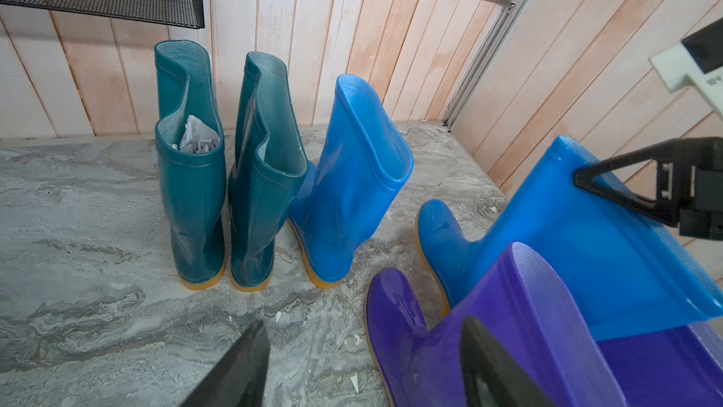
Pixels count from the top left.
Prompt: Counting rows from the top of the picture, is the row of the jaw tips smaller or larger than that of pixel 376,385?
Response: smaller

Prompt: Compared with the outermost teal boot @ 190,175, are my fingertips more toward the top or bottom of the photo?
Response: bottom

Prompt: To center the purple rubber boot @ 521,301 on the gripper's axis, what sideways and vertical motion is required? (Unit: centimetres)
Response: 12 cm right, 9 cm down

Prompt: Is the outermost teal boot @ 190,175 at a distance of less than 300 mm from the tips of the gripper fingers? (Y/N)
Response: Y

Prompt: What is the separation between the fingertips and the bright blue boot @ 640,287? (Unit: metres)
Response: 0.29 m

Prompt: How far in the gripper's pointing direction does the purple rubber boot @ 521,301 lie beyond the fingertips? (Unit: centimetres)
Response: 9 cm

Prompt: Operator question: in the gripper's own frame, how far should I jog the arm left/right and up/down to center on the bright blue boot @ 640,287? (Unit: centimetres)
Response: 24 cm right, 11 cm down

